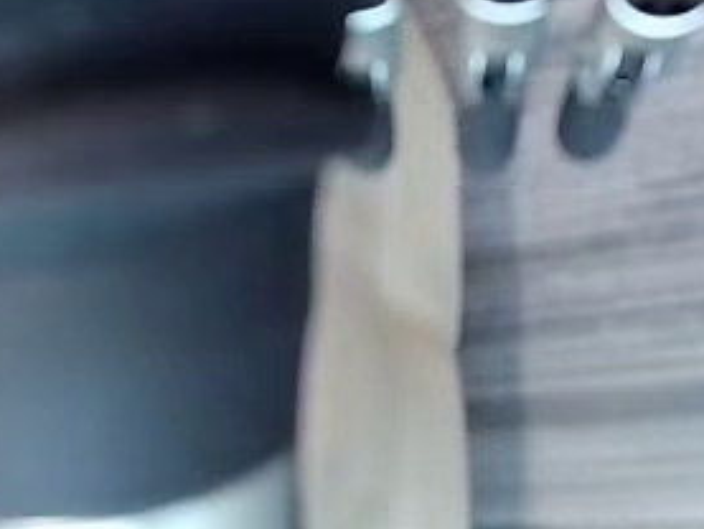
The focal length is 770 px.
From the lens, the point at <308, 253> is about 11 cm away.
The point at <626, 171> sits 64 cm from the camera.
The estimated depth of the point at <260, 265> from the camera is 10 cm.
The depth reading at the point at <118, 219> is 8 cm.
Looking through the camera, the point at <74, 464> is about 10 cm away.
